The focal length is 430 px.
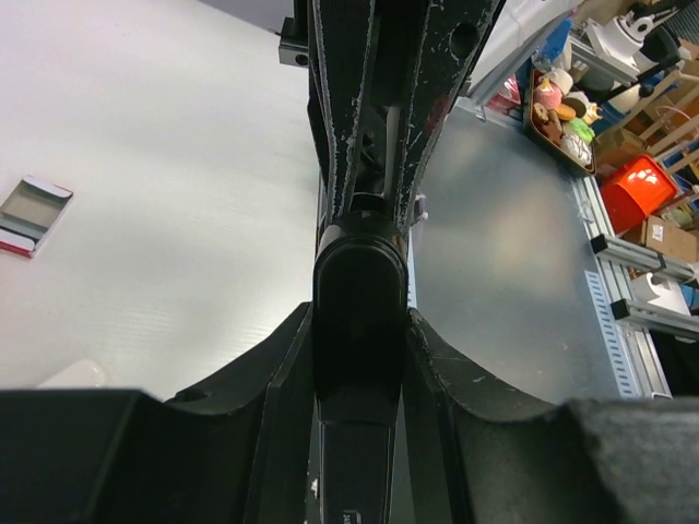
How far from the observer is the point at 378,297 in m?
0.120

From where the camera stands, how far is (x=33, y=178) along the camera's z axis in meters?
0.371

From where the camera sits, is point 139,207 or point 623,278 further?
point 623,278

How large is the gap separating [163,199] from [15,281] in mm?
142

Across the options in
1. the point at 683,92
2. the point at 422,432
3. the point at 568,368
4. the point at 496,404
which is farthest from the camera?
the point at 683,92

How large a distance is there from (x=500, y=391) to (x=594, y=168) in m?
0.912

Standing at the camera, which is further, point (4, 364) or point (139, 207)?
point (139, 207)

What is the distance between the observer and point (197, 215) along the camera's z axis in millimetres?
434

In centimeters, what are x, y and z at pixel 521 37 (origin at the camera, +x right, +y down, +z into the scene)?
(15.9, -21.5, 40.4)

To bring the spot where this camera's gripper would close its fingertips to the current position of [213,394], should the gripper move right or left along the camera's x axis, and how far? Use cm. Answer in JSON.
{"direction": "left", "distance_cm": 2.6}

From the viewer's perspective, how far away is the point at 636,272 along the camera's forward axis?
30.71 inches

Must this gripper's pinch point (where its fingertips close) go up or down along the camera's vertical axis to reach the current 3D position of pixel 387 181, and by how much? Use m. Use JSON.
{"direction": "up", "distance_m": 0.045}

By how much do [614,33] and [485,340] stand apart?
1.096 metres

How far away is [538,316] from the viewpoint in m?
0.604

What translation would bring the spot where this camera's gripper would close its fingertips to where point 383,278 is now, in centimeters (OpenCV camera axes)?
(0.7, -1.5, -3.1)

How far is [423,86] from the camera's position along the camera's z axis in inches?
4.77

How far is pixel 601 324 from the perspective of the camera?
66.2cm

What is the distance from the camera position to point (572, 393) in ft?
1.851

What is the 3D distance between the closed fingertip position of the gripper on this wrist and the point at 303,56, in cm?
10.8

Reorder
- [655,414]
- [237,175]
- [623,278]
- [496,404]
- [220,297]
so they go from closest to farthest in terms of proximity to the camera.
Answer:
[655,414] → [496,404] → [220,297] → [237,175] → [623,278]

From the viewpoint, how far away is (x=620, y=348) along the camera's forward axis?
0.657 meters

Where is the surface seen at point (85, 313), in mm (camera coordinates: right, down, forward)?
(-222, 42, 349)

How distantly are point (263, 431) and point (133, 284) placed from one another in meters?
0.354

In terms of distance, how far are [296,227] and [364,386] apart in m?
0.368

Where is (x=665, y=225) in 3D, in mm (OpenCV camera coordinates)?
(1839, -221, 2499)

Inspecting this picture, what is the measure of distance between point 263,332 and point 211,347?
0.051 meters

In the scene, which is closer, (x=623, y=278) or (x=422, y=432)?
(x=422, y=432)
